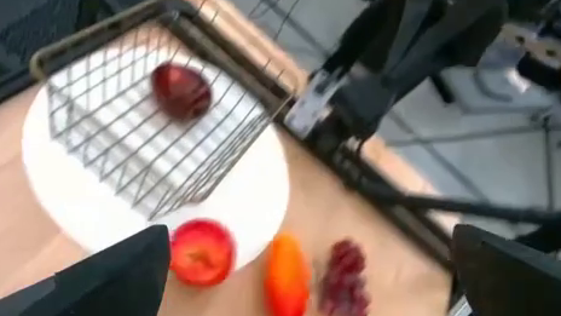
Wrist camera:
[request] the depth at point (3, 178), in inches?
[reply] 16.7 inches.
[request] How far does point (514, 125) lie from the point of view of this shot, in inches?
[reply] 139.6 inches.
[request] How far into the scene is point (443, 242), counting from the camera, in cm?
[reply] 75.7 centimeters.
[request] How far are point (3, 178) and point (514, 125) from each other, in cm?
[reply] 396.2 centimeters.
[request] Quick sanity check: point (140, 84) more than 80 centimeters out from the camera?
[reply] No.
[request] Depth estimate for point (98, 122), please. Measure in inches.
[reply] 19.7 inches.
